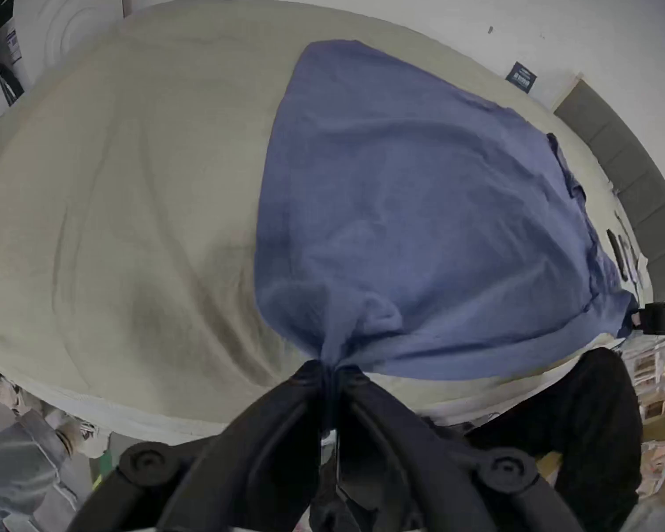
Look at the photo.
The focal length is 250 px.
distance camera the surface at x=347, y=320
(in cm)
14 centimetres
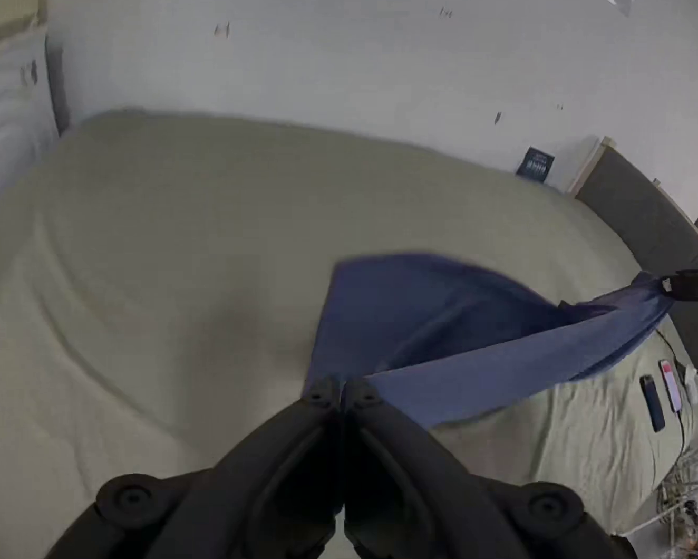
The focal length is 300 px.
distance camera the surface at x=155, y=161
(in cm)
53 centimetres
